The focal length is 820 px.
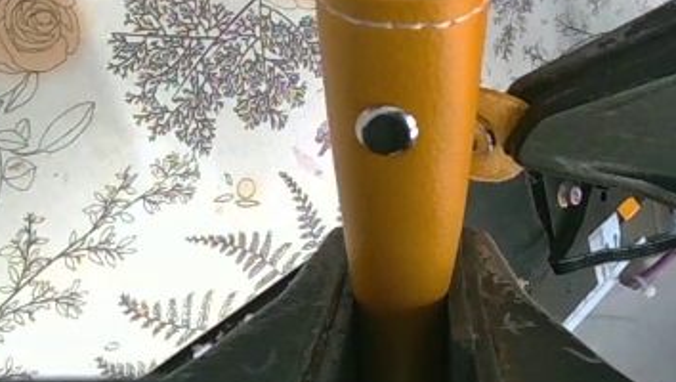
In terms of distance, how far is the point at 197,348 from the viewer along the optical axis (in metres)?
0.289

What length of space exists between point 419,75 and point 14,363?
200 millimetres

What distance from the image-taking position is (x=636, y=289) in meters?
0.494

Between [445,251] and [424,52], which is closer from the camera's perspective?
[424,52]

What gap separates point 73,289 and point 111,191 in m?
0.031

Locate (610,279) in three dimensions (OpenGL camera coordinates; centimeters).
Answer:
(16.0, -5.2, -47.1)

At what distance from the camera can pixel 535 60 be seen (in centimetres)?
40.3

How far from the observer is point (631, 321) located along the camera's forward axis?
0.495m

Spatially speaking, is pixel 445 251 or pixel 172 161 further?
pixel 172 161

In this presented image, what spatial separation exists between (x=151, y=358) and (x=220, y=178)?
0.062m

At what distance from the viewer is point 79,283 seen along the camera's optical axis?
257 millimetres

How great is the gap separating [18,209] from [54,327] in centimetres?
3.7

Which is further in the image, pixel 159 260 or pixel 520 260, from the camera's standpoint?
pixel 520 260

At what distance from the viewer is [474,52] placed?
8.7 centimetres

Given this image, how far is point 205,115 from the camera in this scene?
0.279 metres

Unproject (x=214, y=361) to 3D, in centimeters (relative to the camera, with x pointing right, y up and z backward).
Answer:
(-1.2, -1.7, -8.6)

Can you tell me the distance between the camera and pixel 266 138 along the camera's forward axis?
297mm
